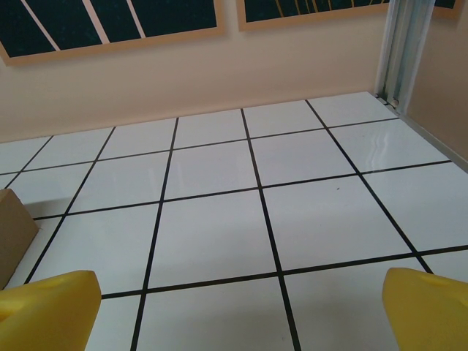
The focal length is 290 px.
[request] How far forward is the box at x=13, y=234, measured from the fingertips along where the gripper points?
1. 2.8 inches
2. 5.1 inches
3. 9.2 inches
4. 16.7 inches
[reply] 2
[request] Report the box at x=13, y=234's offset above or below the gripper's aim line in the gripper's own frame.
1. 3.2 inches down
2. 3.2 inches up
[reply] 1
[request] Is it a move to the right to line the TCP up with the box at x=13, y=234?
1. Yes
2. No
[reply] 2
